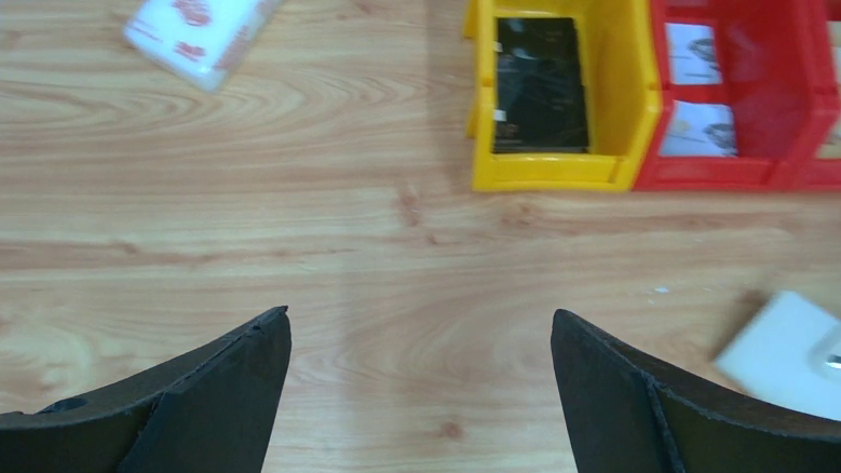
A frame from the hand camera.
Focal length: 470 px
1. How much farther forward along the tool axis is the card at (x=690, y=37) than the fingertips? Use inches. Tell me briefly.
I'd say 12.8 in.
2. For the next grasp on the card at (x=690, y=37), shift left or shift right? Tell me briefly.
Looks like right.
